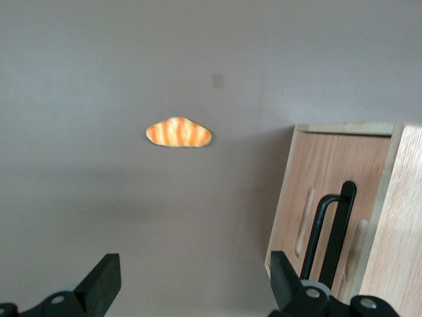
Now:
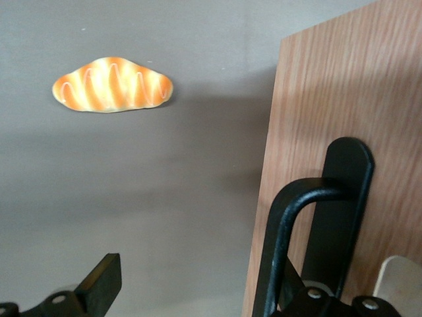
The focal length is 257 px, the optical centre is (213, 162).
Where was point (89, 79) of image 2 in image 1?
[166, 128]
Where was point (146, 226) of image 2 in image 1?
[182, 222]
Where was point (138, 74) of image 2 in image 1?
[192, 127]
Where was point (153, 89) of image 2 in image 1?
[199, 136]
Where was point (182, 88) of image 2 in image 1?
[217, 137]
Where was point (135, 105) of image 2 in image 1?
[188, 145]
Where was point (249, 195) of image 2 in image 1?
[253, 213]
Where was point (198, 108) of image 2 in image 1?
[225, 150]
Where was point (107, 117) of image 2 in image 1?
[171, 150]
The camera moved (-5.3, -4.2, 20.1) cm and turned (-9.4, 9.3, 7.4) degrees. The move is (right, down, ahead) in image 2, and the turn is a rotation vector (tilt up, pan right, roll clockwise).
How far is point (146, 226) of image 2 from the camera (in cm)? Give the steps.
In image 1: (182, 222)
Lens distortion: small
Without the rotation = (182, 222) rotated by (9.4, -9.3, -7.4) degrees = (145, 186)
Parallax in y = 186 - 226 = -40 px
Pixels from centre = 186 - 162 = 24 px
Depth = (focal length * move down - pixels from centre * move ahead) / parallax = (257 * (-4.2) - 24 * 20.1) / (-40) = (-1079.4 - 482.4) / (-40) = -1561.8 / (-40) = 39.0 cm
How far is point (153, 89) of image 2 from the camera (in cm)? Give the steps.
In image 1: (199, 136)
Lens distortion: small
Without the rotation = (199, 136) rotated by (9.4, -9.3, -7.4) degrees = (149, 96)
Parallax in y = 96 - 89 = 7 px, too small to triangulate
Depth: about 30.6 cm
